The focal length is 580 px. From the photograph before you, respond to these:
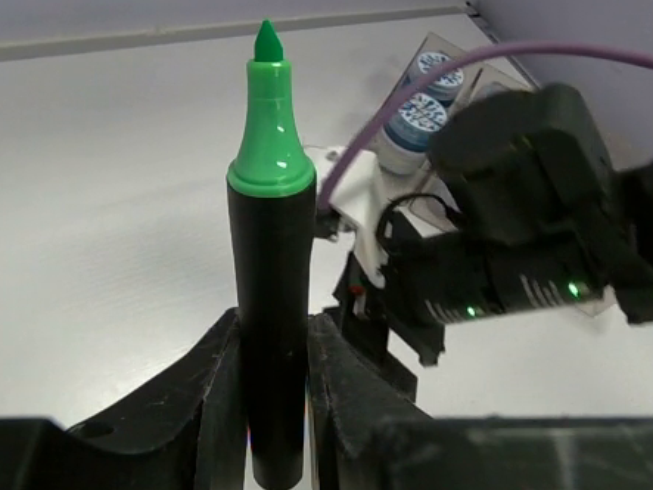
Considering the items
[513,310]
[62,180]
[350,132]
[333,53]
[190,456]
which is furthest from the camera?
[333,53]

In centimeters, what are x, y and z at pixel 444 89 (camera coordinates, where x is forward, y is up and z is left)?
(66.0, 17.5, -13.3)

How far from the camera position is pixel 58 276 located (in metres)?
0.462

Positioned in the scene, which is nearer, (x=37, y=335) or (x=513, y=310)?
(x=513, y=310)

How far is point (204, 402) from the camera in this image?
86mm

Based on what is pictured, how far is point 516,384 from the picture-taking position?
0.545m

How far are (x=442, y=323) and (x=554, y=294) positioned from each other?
71 millimetres

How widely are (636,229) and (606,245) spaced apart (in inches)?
0.94

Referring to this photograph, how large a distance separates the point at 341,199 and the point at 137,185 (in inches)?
11.87

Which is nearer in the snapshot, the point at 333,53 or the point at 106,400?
the point at 106,400

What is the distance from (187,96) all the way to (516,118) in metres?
0.444

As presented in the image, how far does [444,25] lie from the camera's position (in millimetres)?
878

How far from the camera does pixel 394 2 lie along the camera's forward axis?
87.2cm

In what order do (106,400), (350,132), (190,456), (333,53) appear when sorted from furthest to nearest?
1. (333,53)
2. (350,132)
3. (106,400)
4. (190,456)

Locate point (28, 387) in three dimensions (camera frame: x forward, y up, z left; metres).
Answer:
(0.407, -0.104, 0.217)

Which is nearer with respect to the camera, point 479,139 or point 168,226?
point 479,139

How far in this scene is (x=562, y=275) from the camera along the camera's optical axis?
298 mm

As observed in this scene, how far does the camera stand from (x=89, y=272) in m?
0.473

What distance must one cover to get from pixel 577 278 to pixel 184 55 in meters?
0.524

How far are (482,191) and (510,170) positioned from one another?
1.6 centimetres

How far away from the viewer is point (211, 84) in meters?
0.647

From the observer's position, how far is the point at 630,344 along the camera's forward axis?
0.621 meters

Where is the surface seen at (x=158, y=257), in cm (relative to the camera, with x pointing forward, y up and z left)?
(50.2, -1.1, 14.8)
